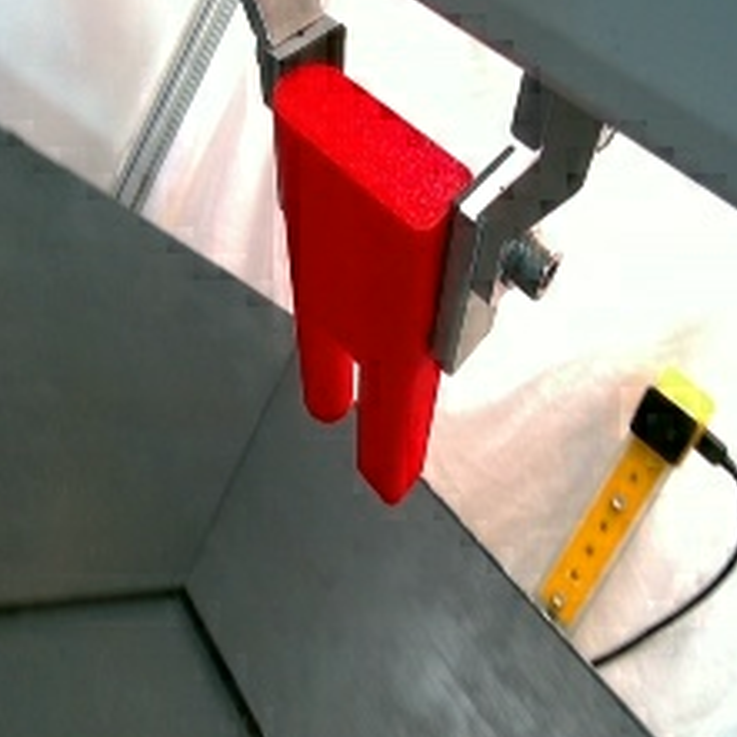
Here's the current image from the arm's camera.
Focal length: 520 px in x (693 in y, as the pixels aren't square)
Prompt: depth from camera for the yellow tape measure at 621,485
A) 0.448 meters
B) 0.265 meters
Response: A

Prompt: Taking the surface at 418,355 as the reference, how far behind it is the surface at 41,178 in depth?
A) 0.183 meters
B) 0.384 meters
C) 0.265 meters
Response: A

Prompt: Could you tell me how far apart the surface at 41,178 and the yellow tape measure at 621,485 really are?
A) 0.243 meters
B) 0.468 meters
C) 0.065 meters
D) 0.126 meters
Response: B

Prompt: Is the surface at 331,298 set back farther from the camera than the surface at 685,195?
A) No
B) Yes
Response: A

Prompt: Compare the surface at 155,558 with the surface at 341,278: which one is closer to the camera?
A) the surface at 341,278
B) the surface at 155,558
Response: A

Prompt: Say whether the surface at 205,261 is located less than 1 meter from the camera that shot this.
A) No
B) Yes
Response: B

